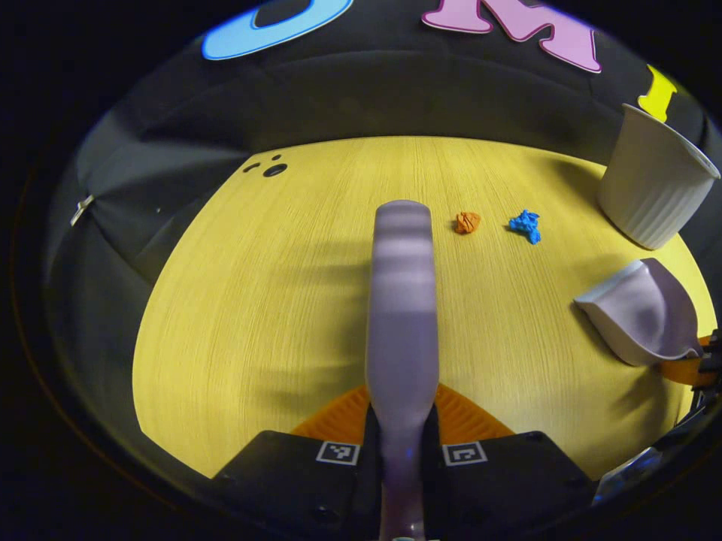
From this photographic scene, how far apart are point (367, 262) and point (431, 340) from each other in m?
0.17

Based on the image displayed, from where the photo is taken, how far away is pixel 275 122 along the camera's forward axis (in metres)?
0.43

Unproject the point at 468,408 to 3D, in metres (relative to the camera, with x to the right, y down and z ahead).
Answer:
(0.051, 0.080, 0.094)

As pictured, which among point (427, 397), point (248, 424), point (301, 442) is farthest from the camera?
point (248, 424)

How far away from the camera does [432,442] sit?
0.234 feet

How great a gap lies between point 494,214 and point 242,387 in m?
0.39

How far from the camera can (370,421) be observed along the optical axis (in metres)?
0.09

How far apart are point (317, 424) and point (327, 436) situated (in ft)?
0.04

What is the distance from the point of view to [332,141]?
0.50m

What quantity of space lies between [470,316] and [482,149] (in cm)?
42.1

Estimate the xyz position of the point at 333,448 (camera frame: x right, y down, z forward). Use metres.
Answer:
(-0.014, 0.073, 0.065)

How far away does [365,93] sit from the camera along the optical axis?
35.3 centimetres

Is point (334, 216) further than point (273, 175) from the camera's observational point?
No

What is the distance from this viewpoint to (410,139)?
1.494 ft

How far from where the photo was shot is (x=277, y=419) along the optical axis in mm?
180

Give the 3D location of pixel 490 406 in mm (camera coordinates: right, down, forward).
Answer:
(109, 138, 157)

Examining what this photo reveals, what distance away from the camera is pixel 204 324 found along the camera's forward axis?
0.838ft

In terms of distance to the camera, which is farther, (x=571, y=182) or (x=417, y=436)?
(x=571, y=182)

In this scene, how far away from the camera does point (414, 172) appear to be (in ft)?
1.21

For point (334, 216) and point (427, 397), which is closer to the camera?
point (427, 397)

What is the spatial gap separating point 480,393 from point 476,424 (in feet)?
0.37

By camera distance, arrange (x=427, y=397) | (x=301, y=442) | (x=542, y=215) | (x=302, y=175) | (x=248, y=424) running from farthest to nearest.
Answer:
(x=302, y=175) → (x=542, y=215) → (x=248, y=424) → (x=427, y=397) → (x=301, y=442)

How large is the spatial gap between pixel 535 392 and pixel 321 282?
0.849 feet
